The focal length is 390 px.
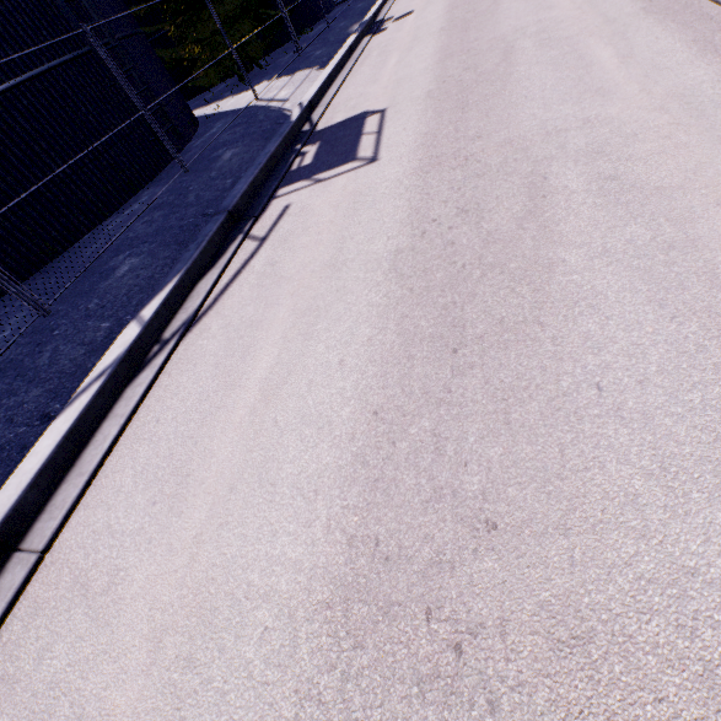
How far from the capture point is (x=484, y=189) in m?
4.26

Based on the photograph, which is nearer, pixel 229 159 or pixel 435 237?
pixel 435 237

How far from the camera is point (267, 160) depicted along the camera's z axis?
7452 millimetres

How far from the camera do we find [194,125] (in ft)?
45.2

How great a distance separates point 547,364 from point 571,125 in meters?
3.49

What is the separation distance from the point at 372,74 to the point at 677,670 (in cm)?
1188

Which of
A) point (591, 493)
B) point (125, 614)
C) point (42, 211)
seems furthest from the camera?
point (42, 211)

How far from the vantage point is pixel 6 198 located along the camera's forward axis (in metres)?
8.55

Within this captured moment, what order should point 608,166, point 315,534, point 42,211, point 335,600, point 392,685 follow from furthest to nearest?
point 42,211 → point 608,166 → point 315,534 → point 335,600 → point 392,685

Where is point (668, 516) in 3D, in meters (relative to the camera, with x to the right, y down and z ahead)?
(1.43, 0.72, 1.82)

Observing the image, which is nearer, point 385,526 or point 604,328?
point 385,526

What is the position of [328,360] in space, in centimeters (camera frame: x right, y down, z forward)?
(-28, 0, 345)

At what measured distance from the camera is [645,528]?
5.98 ft

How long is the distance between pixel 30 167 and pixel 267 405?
969cm

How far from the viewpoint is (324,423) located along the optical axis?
3.00m

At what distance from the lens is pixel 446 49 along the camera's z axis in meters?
8.65

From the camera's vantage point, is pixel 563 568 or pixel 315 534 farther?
pixel 315 534

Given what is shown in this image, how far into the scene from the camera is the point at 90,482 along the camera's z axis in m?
3.61

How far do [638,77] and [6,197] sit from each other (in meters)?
11.6

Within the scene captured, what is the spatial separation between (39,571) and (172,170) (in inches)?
428

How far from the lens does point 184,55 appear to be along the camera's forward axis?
18.8 m

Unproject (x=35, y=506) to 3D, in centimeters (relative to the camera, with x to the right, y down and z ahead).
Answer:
(-288, 129, 355)

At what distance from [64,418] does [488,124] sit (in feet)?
20.3
